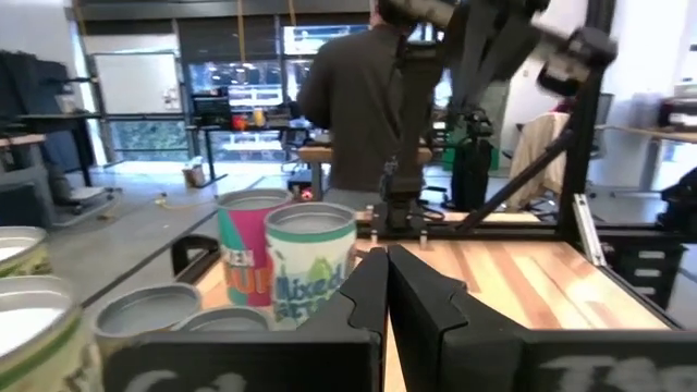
How far is the spot at pixel (x=658, y=57) from the spot at pixel (x=34, y=203)? Give it in feet. Digits only.

19.6

For this image, determine the depth of the spot at pixel (x=658, y=57). Give it in feet. Digits only.

12.1

So which is further, the spot at pixel (x=277, y=122) or the spot at pixel (x=388, y=362)?

spot at pixel (x=277, y=122)

